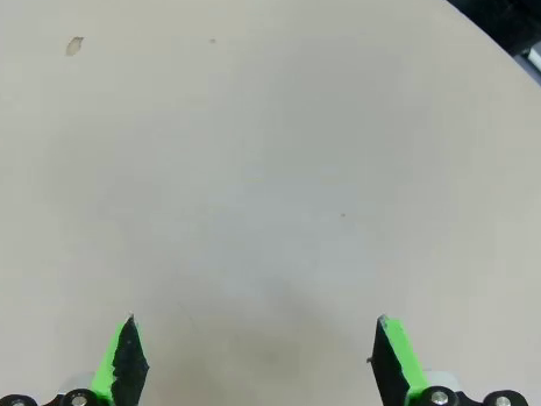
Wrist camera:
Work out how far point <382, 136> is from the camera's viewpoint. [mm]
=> around 285 mm
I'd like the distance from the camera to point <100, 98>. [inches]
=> around 10.1 in
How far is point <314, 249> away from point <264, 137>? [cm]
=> around 7.8 cm
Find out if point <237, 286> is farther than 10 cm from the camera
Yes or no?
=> yes
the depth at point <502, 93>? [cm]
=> around 31.4 cm
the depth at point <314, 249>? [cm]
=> around 26.2 cm
